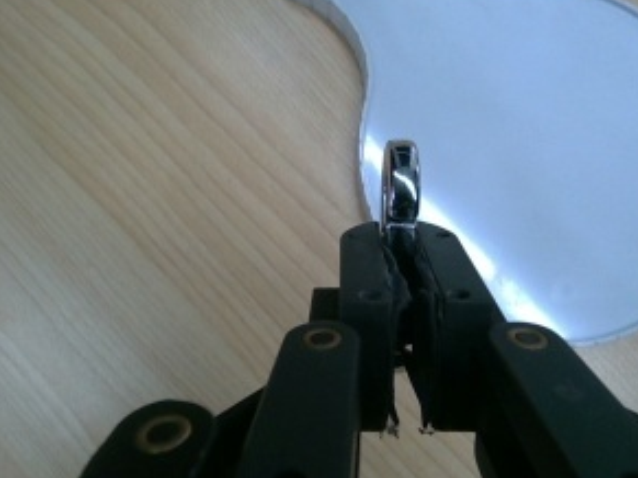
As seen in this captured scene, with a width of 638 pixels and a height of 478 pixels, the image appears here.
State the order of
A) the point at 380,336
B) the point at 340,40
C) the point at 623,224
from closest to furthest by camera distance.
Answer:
the point at 380,336
the point at 623,224
the point at 340,40

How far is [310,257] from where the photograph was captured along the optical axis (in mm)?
215

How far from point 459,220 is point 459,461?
0.103 meters

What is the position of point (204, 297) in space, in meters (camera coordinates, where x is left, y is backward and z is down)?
(0.050, -0.214, 0.026)

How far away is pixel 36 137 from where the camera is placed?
0.228 metres

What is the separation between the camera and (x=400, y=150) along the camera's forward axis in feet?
0.307

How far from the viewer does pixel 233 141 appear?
22.4 cm

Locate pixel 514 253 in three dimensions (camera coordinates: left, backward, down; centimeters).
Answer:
(-8.4, -19.8, 0.6)

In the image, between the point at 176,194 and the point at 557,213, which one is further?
the point at 176,194

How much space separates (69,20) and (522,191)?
8.95 inches

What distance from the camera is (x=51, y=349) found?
0.214 metres

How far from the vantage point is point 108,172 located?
0.735 ft

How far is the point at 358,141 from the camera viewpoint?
0.208 metres

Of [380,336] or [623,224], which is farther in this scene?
[623,224]

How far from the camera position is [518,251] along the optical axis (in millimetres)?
198

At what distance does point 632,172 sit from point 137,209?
224mm

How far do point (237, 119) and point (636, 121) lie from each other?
0.184 meters
